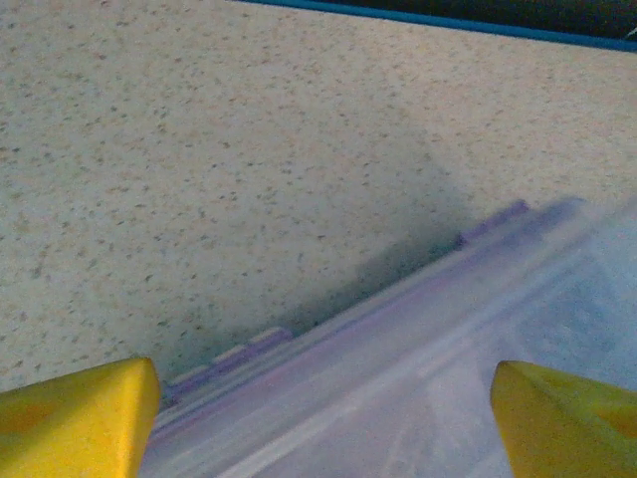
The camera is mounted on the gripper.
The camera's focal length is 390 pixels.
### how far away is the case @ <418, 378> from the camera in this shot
About 9.2 inches

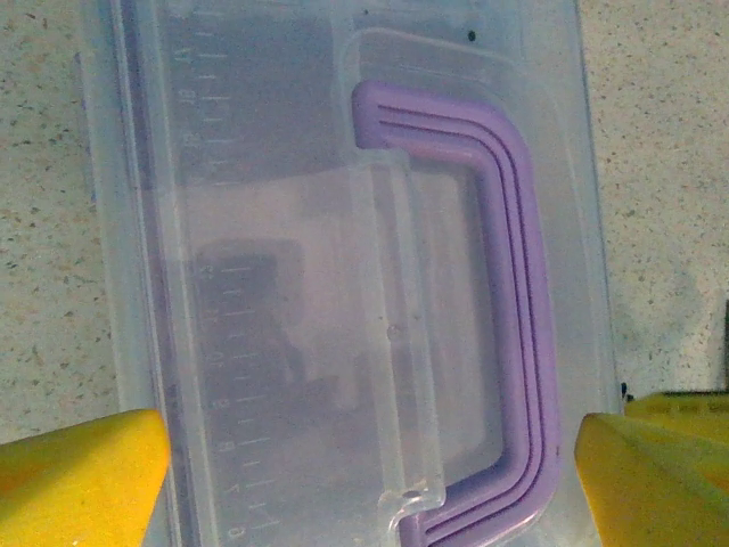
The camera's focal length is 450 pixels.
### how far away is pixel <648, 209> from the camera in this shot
About 11.7 inches

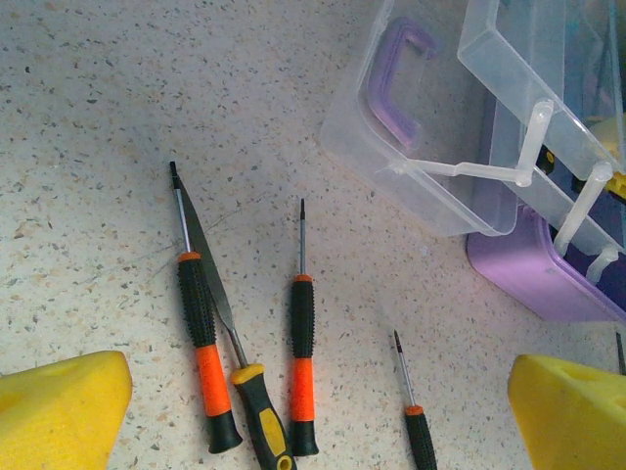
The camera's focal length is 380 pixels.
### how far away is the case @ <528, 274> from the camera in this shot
About 11.7 inches

